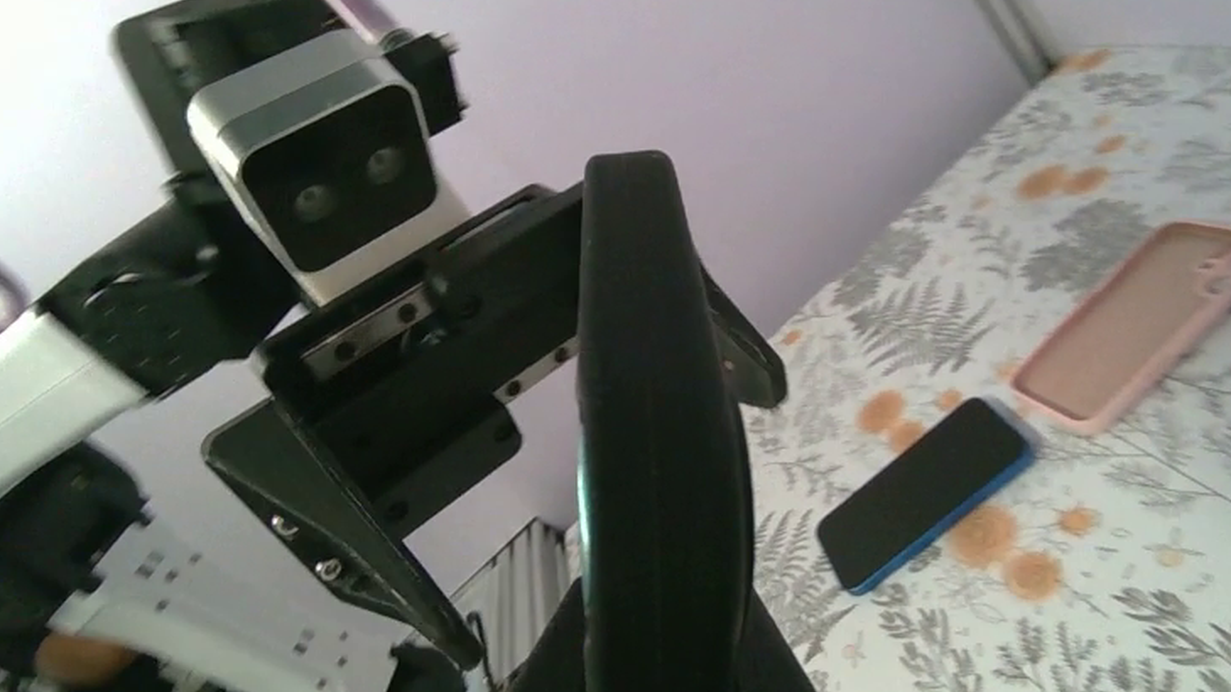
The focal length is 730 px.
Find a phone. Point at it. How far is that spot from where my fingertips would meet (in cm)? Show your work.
Where the fingertips would meet: at (669, 617), depth ≈ 9.5 cm
Phone: at (971, 453), depth ≈ 45.9 cm
Ahead = object depth - fingertip depth = 45.9 - 9.5 = 36.4 cm
Right of the fingertips ≈ 19.9 cm
Down from the fingertips ≈ 2.6 cm
Distance = sqrt(ahead^2 + right^2 + down^2) = sqrt(36.4^2 + 19.9^2 + 2.6^2) = 41.6 cm
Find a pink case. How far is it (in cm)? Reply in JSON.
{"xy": [1196, 267], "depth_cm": 43.1}
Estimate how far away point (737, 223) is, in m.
0.753
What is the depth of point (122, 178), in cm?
63.1
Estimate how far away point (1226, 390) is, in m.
0.376
